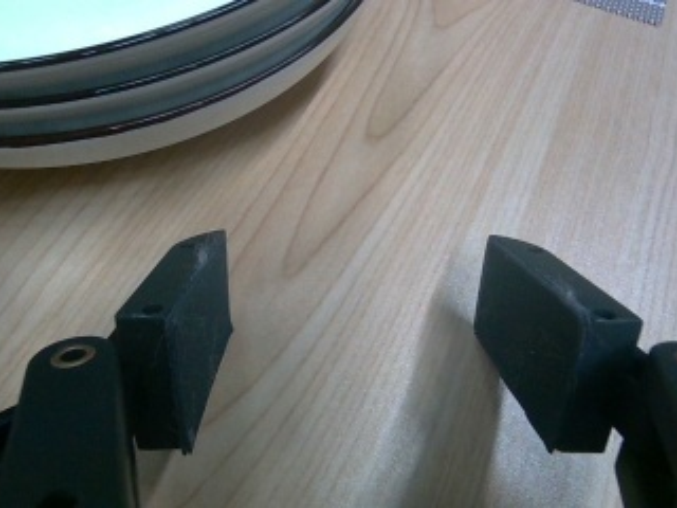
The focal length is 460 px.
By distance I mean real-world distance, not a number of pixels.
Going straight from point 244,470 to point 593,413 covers 0.06 metres.
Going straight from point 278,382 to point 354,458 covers 0.02 metres.
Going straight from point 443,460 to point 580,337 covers 0.04 metres.
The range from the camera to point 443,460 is 0.09 metres.
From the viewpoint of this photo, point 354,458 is 0.09 metres away.
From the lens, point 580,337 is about 0.07 metres away.
